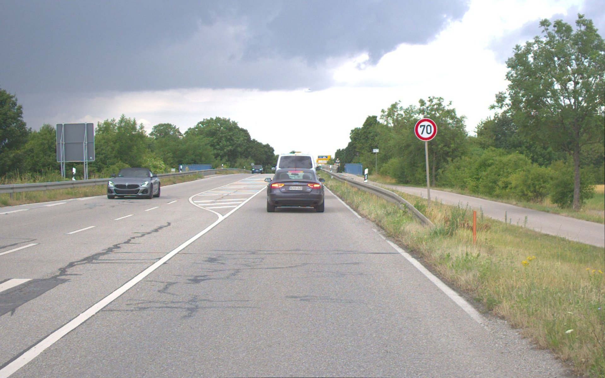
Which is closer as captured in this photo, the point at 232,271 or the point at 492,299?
the point at 492,299

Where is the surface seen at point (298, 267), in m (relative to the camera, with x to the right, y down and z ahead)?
(-0.03, 1.20, 15.77)

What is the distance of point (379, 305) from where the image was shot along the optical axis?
11.9 m

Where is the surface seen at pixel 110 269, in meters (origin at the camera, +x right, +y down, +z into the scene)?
(-2.69, 1.19, 15.33)

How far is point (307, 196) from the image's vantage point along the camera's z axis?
109 feet

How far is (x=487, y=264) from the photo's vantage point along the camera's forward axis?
13.9 metres

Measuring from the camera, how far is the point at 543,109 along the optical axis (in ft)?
116

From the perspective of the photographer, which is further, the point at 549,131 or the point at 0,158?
the point at 0,158

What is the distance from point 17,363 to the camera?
8.19 metres

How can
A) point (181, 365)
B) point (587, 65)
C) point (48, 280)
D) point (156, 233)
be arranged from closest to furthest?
point (181, 365) → point (48, 280) → point (156, 233) → point (587, 65)

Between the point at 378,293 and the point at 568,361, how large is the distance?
4818 mm

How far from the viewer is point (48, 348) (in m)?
8.92

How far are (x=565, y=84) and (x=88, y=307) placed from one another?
26114 millimetres

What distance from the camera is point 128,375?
7.82 metres

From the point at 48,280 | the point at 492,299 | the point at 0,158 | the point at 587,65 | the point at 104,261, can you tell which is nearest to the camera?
the point at 492,299

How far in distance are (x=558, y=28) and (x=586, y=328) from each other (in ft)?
97.9

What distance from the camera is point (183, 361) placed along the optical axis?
8.33 metres

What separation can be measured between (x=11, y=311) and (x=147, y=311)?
1.38 meters

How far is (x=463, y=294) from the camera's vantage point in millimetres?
12750

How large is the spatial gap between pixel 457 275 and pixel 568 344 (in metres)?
5.65

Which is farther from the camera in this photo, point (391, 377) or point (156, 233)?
point (156, 233)

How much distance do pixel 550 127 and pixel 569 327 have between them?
1128 inches

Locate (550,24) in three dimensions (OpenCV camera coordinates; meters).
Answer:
(8.60, -5.51, 37.20)
